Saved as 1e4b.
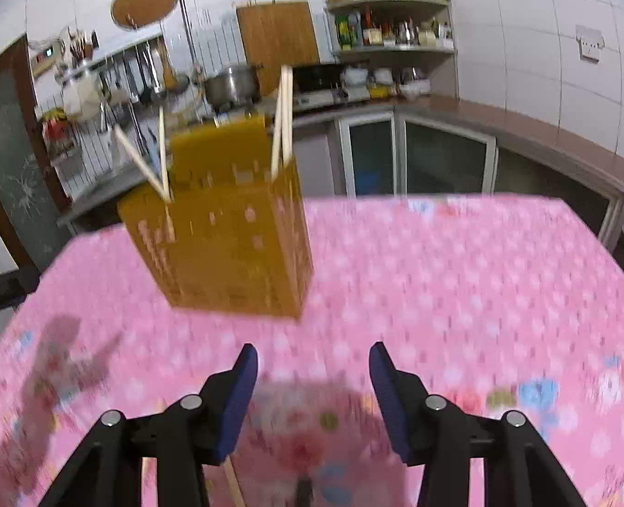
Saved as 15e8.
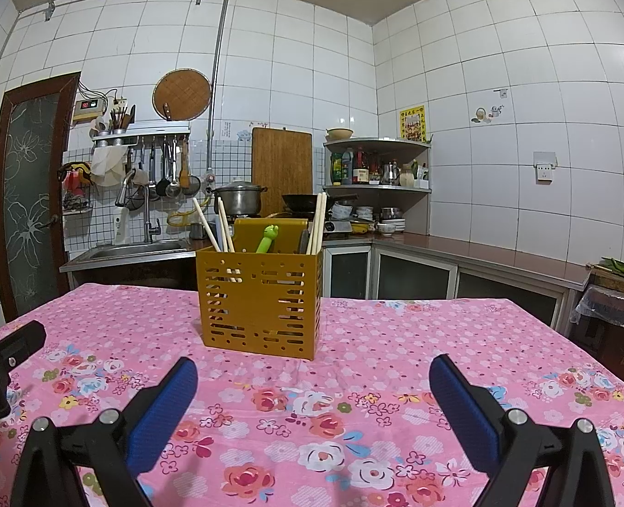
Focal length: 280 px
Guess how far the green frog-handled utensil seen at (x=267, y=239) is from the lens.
Around 0.37 metres
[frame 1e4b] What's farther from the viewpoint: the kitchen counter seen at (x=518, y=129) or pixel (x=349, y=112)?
Pixel (x=349, y=112)
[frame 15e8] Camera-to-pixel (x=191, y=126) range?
Around 1.47 metres
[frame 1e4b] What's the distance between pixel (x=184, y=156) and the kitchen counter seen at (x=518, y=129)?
Around 1.05 metres
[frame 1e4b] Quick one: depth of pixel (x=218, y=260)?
Around 0.22 metres
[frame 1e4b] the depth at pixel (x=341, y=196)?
Around 1.35 metres
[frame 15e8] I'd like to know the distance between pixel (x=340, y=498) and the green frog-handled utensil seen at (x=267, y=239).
Around 0.31 metres
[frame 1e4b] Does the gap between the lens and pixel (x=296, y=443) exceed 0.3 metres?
No
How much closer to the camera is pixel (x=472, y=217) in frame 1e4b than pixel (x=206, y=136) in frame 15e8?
1.19 metres
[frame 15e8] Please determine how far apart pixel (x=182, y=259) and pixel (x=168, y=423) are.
Around 1.20 metres
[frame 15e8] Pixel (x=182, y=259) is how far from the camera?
Around 1.15 metres
